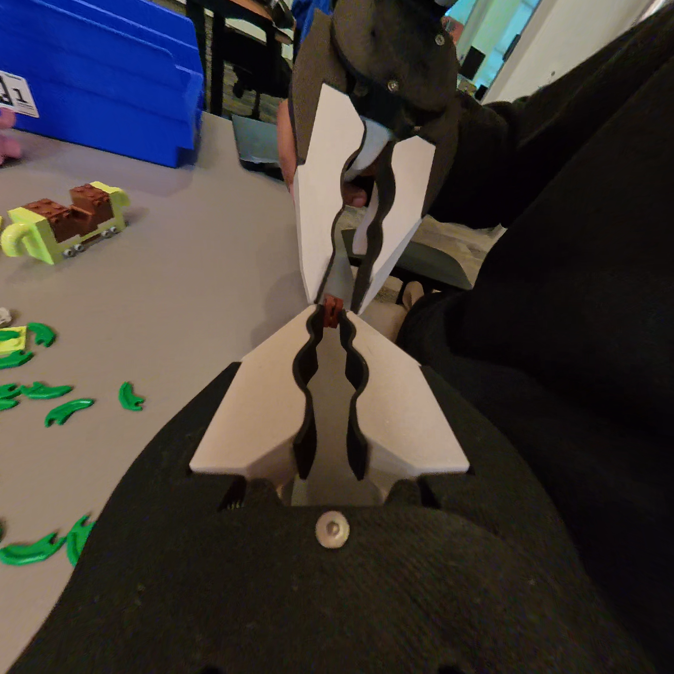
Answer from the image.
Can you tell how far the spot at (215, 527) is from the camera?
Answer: 50 millimetres
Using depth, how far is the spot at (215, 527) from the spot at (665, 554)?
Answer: 177 millimetres
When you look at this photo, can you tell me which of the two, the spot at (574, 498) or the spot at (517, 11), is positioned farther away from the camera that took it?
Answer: the spot at (517, 11)
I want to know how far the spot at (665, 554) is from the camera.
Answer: 115 millimetres
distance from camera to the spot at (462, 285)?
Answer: 438 millimetres
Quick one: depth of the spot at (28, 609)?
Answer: 102 millimetres
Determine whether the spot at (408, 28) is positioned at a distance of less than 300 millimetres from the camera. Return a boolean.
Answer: true
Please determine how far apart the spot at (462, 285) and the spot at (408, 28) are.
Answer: 344 millimetres
